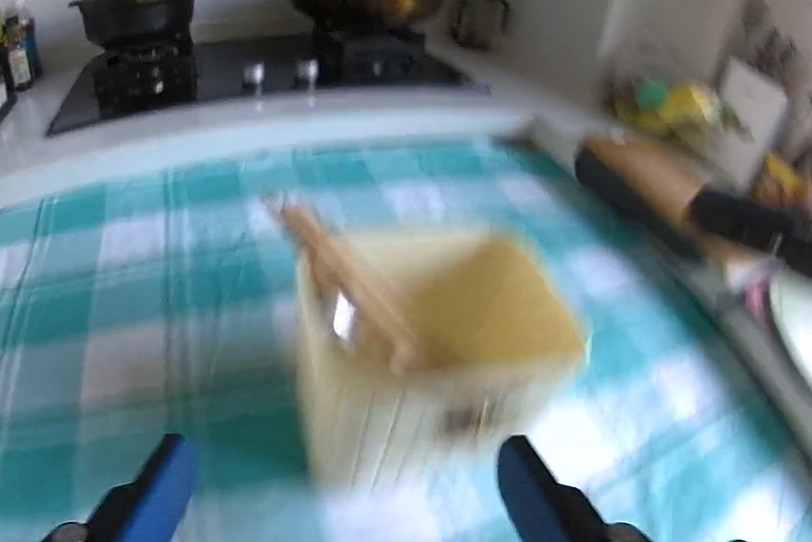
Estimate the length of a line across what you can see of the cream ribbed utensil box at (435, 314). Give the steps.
Real span ≈ 15.6 cm
Edges: (425, 229), (454, 462)
Span in the image = √((454 - 425)² + (462 - 229)²) = 235 px
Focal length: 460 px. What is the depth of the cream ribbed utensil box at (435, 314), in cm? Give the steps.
Depth = focal length · real span / span in the image = 460 · 15.6 / 235 = 30.5 cm
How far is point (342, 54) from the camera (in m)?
0.742
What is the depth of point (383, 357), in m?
0.293
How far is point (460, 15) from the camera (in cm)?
97.6
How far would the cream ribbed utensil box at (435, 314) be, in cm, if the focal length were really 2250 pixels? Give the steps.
Depth = focal length · real span / span in the image = 2250 · 15.6 / 235 = 149.4 cm
